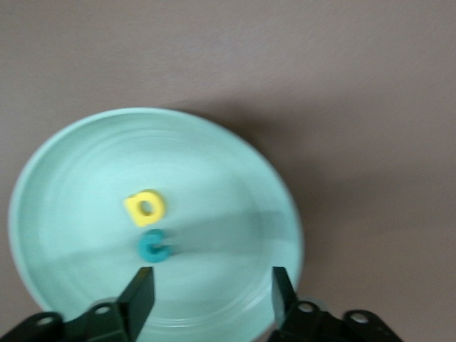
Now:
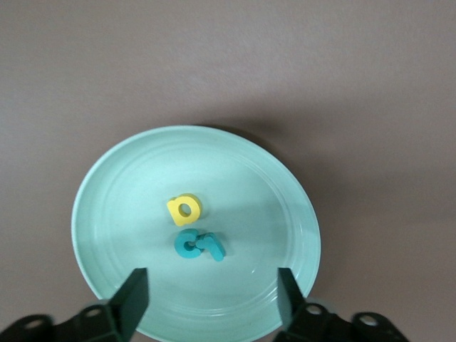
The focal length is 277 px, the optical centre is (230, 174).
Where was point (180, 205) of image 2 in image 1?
[141, 203]
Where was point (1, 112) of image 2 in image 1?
out of view
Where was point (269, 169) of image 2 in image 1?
[240, 158]
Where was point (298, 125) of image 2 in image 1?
[274, 106]
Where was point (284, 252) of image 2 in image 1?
[262, 255]
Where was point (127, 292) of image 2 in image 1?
on the gripper
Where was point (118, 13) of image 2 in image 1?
out of view
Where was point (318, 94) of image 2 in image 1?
[295, 70]
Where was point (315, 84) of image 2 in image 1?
[292, 58]
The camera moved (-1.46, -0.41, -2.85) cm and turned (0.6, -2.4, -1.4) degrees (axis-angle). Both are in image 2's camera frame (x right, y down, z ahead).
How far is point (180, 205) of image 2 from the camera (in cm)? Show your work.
In image 1: (141, 203)
Lens distortion: small
With the camera's turn undone = (141, 203) rotated by (-0.6, 2.4, 1.4) degrees = (153, 204)
Parallax in x = 153 − 180 = -27 px
Pixels from centre = 153 − 230 = -77 px
Depth = (focal length × move right − pixels from centre × move ahead) ÷ parallax = (277 × (-1.46) − (-77) × (-2.85)) ÷ (-27) = (-404.42 − 219.45) ÷ (-27) = -623.87 ÷ (-27) = 23.1 cm
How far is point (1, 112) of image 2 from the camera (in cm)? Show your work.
In image 1: out of view, so can't triangulate
Depth ≈ 22.5 cm
